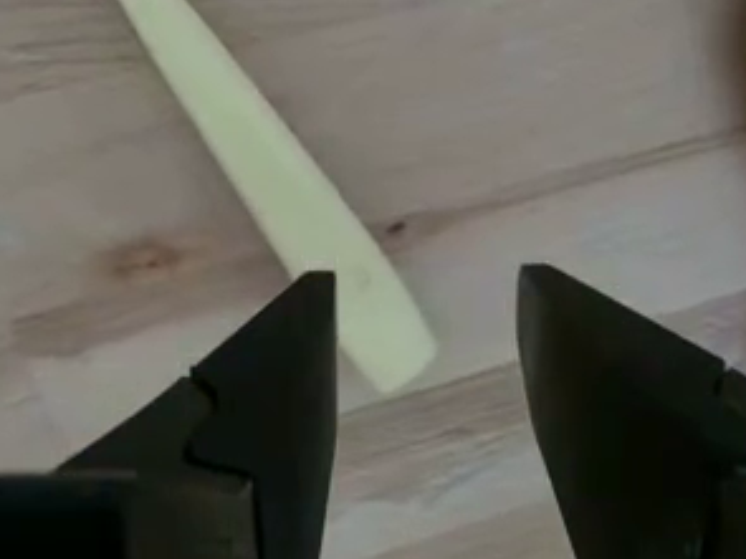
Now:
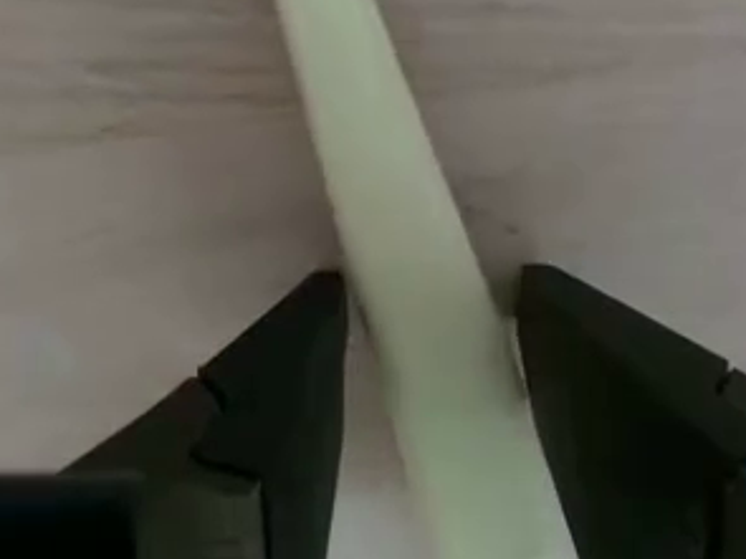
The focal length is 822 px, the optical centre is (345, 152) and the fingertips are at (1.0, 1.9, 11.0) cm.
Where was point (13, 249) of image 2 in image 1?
out of view
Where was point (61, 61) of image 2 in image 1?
out of view
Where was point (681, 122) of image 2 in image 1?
[386, 51]
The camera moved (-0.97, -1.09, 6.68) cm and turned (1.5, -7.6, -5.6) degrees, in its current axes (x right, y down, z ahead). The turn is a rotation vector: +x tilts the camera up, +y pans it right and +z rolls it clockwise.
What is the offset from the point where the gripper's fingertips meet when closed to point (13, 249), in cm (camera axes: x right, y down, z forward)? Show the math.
Same point in image 1: out of view, so can't triangulate
Depth by eye ~ 11.0 cm
Right of the camera = (x - centre x) * depth / focal length = (13 - 345) * 11.0 / 822 = -4.4 cm
Down from the camera = (y - centre y) * depth / focal length = (249 - 152) * 11.0 / 822 = 1.3 cm
Offset = (right, down, depth) - fingertips = (-4.4, 1.3, 11.0) - (1.0, 1.9, 11.0) = (-5.4, -0.6, 0.0) cm
If I closed now, would that point be between the fingertips? no
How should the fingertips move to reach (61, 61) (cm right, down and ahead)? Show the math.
Same point in image 1: out of view, so can't triangulate
Depth by eye ~ 10.2 cm
Right of the camera = (x - centre x) * depth / focal length = (61 - 345) * 10.2 / 822 = -3.5 cm
Down from the camera = (y - centre y) * depth / focal length = (61 - 152) * 10.2 / 822 = -1.1 cm
Offset = (right, down, depth) - fingertips = (-3.5, -1.1, 10.2) - (1.0, 1.9, 11.0) = (-4.5, -3.0, -0.8) cm
If I closed now, would that point be between the fingertips? no
